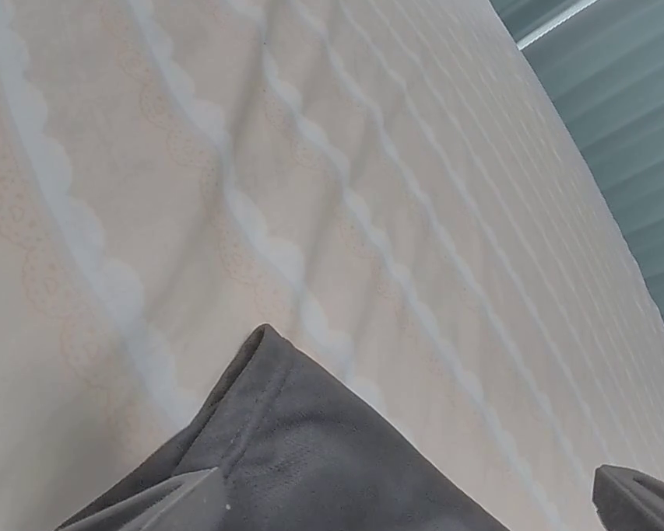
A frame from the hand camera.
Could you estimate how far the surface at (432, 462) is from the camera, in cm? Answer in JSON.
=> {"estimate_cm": 21.1}
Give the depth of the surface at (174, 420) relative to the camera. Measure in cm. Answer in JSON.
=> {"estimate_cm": 13.9}
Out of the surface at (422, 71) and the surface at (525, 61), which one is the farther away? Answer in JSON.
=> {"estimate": "surface at (525, 61)"}
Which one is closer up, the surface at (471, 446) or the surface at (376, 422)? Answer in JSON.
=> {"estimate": "surface at (376, 422)"}
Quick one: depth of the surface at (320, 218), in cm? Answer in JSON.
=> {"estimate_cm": 22.8}
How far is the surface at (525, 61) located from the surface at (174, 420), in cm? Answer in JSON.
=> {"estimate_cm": 124.7}
